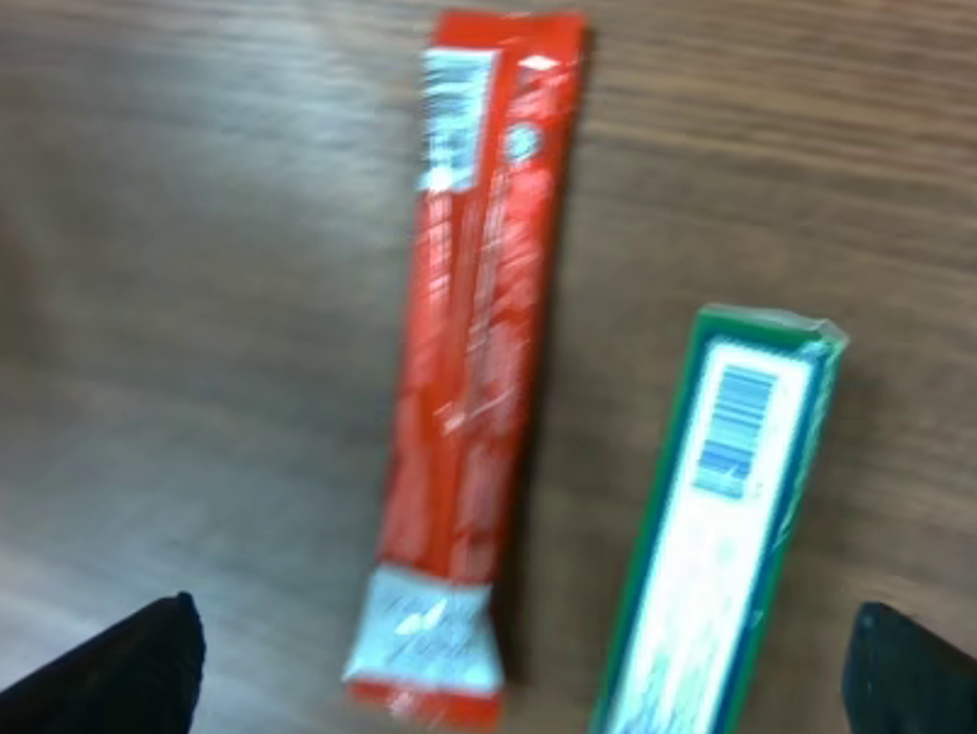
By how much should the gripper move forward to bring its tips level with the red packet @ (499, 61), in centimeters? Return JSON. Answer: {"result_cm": 11.1}
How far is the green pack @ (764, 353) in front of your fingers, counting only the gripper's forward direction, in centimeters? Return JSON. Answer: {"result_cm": 5.0}
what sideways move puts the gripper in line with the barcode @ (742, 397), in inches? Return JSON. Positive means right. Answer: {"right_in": 1.5}
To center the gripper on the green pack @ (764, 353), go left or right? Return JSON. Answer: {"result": "right"}
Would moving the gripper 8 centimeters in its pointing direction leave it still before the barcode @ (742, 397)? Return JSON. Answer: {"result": false}
